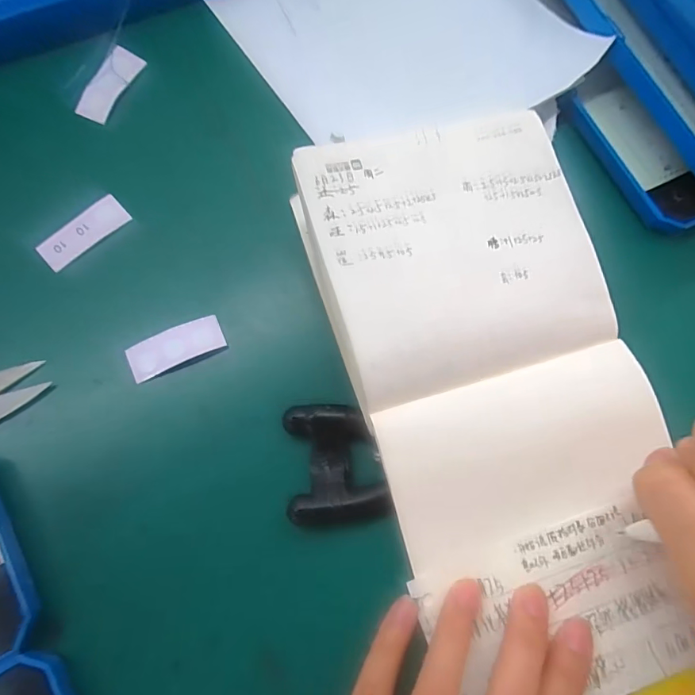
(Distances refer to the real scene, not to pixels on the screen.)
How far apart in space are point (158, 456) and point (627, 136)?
1.007ft

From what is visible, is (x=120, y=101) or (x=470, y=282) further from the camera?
(x=120, y=101)

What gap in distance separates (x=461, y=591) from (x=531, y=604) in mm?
27

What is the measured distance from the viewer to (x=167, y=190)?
0.803 ft

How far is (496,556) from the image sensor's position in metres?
0.193

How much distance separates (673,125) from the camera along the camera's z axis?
23.5 centimetres

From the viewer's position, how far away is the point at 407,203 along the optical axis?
0.204 meters

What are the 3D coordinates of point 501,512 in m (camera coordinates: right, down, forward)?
(0.065, 0.070, 0.197)

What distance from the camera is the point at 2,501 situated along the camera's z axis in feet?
0.657

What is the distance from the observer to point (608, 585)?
0.189m

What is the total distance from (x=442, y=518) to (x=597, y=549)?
65 mm

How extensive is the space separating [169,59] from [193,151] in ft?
0.213

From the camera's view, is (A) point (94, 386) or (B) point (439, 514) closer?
(B) point (439, 514)

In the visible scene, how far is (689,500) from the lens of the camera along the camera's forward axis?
0.155m

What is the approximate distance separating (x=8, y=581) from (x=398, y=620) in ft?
0.513

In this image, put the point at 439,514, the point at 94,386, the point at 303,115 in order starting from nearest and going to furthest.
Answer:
1. the point at 439,514
2. the point at 94,386
3. the point at 303,115

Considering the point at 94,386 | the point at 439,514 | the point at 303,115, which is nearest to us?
the point at 439,514

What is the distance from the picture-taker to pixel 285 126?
26.1 cm

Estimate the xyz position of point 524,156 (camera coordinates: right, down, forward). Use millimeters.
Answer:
(83, -90, 220)

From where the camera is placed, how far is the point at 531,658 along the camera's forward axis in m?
0.167

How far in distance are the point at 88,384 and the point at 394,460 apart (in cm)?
15.0

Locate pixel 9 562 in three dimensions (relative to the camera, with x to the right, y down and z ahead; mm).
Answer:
(-138, 87, 190)

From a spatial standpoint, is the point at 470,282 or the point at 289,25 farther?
the point at 289,25
